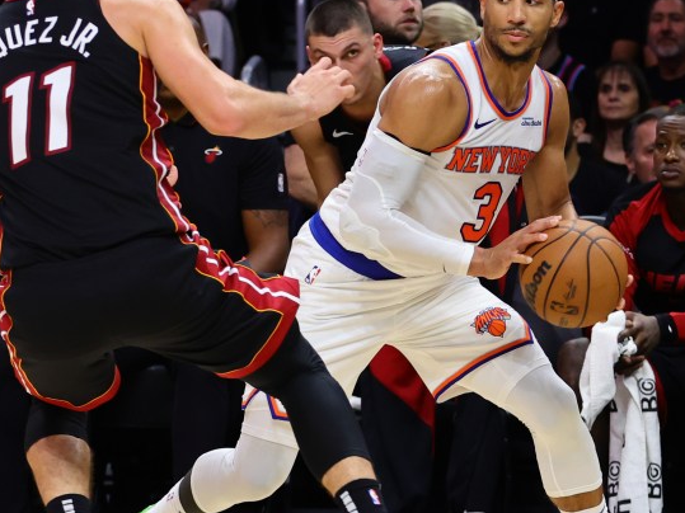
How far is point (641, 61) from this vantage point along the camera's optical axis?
17260 mm

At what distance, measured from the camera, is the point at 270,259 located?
42.2ft

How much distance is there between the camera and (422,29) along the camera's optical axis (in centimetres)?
1334

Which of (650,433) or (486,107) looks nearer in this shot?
(486,107)

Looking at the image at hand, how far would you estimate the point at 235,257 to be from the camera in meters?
13.0

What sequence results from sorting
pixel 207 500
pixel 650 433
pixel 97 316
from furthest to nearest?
pixel 650 433 > pixel 207 500 > pixel 97 316

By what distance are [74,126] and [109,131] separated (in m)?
0.08

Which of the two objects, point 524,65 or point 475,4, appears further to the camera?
point 475,4

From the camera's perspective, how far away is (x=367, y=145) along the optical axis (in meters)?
9.78

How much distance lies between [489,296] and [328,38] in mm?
1994

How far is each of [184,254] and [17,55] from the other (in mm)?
597

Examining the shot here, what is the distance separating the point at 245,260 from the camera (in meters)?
12.8

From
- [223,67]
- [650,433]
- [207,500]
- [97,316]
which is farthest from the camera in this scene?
[223,67]

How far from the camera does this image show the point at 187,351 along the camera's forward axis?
7986 mm

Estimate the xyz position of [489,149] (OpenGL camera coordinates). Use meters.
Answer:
(0.41, 0.30, -9.73)

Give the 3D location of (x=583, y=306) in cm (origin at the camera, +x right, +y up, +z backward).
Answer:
(65, -14, -934)

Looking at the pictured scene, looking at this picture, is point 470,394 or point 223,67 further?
point 223,67

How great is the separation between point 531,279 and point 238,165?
3.76 m

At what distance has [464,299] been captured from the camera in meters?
9.85

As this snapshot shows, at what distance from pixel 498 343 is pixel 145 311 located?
7.15 feet

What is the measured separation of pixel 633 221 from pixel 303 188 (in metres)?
1.88

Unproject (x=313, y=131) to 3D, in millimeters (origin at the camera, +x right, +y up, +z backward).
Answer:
(-100, 428, -11826)

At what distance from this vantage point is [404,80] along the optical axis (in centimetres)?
968
